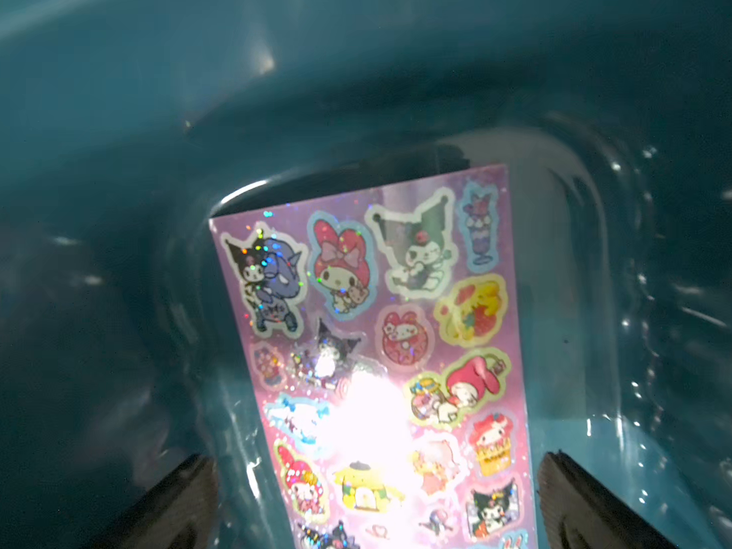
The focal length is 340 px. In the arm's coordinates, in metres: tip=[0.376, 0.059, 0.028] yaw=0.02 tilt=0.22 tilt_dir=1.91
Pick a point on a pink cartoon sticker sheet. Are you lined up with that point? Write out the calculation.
Pink cartoon sticker sheet: pixel (373, 398)
Spot straight below the gripper: (376, 427)
Offset right in the picture ≈ -0.002 m
Offset up in the picture ≈ 0.010 m
Picture right, in the arm's axes = (cos(yaw), sin(yaw)) = (cos(0.02), sin(0.02)) = (1.000, 0.020)
Picture up, in the arm's axes = (-sin(yaw), cos(yaw)) = (-0.020, 1.000)
Move = offset right · picture right + offset up · picture up = -0.002 · (1.000, 0.020) + 0.010 · (-0.020, 1.000) = (-0.002, 0.010) m
Goal = tip + move = (0.376, 0.059) + (-0.002, 0.010) = (0.374, 0.069) m
Distance to move = √((-0.002)² + 0.010²) = 0.010 m
Lined up (within 0.02 m)? 0.010 < 0.02, so yes
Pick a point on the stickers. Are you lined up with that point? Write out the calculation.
Stickers: pixel (365, 304)
Spot straight below the gripper: (376, 427)
Offset right in the picture ≈ -0.003 m
Offset up in the picture ≈ 0.040 m
Picture right, in the arm's axes = (cos(yaw), sin(yaw)) = (cos(0.02), sin(0.02)) = (1.000, 0.020)
Picture up, in the arm's axes = (-sin(yaw), cos(yaw)) = (-0.020, 1.000)
Move = offset right · picture right + offset up · picture up = -0.003 · (1.000, 0.020) + 0.040 · (-0.020, 1.000) = (-0.004, 0.040) m
Goal = tip + move = (0.376, 0.059) + (-0.004, 0.040) = (0.372, 0.099) m
Distance to move = √((-0.004)² + 0.040²) = 0.040 m
Lined up (within 0.02 m)? 0.040 ≥ 0.02, so no
